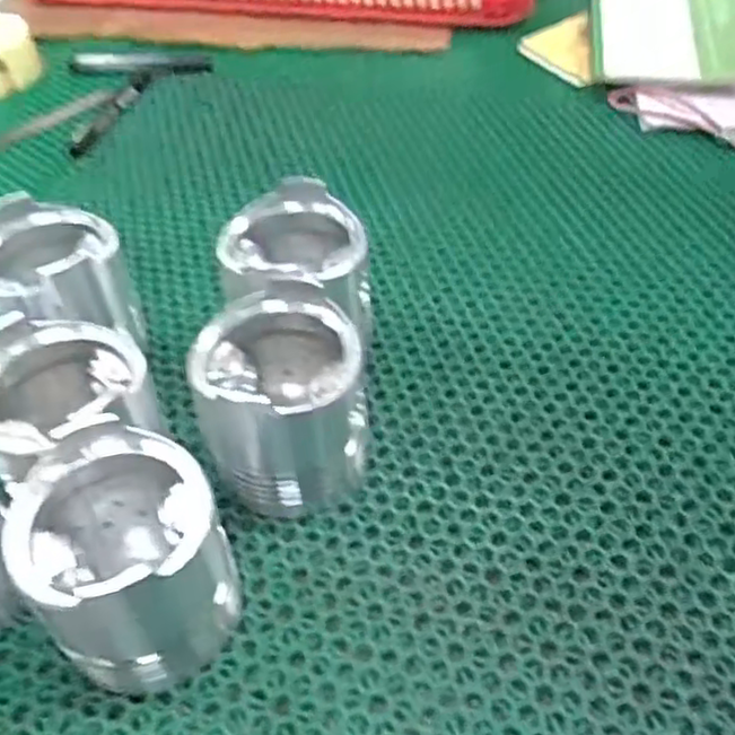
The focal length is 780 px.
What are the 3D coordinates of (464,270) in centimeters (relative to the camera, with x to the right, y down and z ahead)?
(6.9, -6.9, 55.0)

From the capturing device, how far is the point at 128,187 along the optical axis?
2.095ft

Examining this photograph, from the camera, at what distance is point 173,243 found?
58.3 cm

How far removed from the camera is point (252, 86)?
0.734m

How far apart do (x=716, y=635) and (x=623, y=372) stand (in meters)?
0.168

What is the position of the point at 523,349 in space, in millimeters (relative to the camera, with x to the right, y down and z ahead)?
(100, -12, 497)

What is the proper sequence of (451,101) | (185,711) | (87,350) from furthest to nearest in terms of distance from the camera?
(451,101) > (87,350) > (185,711)

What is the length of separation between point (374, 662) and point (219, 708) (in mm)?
72

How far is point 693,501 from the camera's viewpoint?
417 mm

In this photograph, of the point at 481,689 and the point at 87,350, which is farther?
the point at 87,350

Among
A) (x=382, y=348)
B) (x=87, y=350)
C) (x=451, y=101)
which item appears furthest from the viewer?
(x=451, y=101)

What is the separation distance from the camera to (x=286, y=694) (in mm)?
354

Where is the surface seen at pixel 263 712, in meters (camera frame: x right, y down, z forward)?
(-0.046, 0.154, 0.349)

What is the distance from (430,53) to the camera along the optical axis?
2.548 feet

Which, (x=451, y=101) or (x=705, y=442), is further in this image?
(x=451, y=101)

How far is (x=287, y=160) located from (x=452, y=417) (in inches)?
11.98

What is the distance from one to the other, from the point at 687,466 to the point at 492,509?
0.114 meters

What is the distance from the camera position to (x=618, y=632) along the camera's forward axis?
36.9 cm

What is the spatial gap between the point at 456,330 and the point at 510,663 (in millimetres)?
219

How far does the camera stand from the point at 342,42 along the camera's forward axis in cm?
79.8

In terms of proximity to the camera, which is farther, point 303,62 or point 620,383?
point 303,62

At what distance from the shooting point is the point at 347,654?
36.6cm

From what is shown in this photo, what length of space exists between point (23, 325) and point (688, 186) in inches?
19.64
